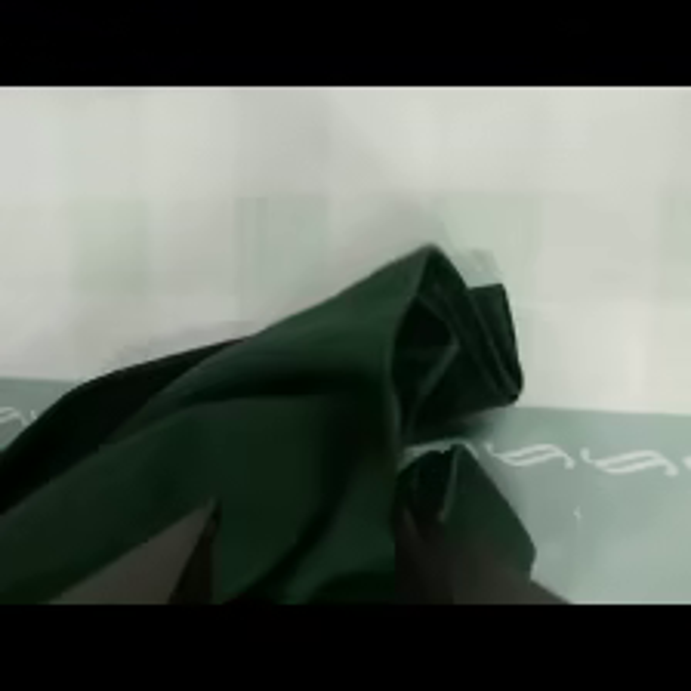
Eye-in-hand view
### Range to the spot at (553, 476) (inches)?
11.0 inches

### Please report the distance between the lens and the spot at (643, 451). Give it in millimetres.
267 millimetres

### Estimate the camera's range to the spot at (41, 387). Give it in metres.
0.343 metres

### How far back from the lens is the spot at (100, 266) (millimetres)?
316 millimetres

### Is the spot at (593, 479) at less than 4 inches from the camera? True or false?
false

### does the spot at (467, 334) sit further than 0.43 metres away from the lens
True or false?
false

